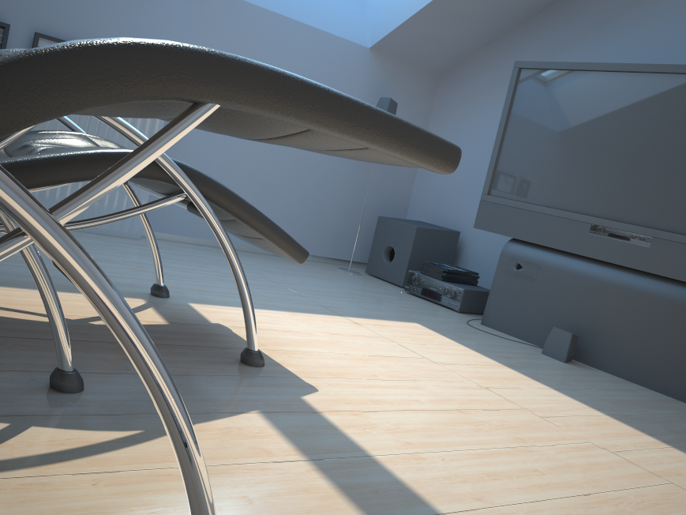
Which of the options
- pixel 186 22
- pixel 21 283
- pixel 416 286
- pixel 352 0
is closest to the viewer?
pixel 21 283

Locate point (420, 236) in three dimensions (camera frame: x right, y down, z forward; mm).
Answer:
(496, -135, 4514)

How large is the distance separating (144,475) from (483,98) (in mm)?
4049

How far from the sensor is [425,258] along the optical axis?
459cm

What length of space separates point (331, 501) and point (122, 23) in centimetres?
322

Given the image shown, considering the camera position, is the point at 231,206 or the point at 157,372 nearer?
the point at 157,372

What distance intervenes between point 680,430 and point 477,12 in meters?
2.90

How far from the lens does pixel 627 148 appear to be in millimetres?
3373

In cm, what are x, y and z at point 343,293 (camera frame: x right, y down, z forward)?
(0, 19, 377)

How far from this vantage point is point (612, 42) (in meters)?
4.04

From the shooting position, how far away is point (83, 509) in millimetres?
1092

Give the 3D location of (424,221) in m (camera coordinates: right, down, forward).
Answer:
(0.59, -0.26, 5.10)

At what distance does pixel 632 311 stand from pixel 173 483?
257 centimetres

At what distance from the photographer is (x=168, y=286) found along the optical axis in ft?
9.51

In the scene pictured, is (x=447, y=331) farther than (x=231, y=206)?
Yes

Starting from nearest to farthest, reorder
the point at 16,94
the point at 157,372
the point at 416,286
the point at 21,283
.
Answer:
the point at 16,94
the point at 157,372
the point at 21,283
the point at 416,286

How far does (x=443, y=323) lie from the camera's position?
11.7ft

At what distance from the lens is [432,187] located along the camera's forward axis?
5.08 m

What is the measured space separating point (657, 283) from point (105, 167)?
8.21 ft

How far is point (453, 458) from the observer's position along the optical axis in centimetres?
171

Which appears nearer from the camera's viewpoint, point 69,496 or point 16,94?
point 16,94

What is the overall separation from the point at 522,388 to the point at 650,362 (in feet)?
2.94

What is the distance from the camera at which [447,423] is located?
1.96m
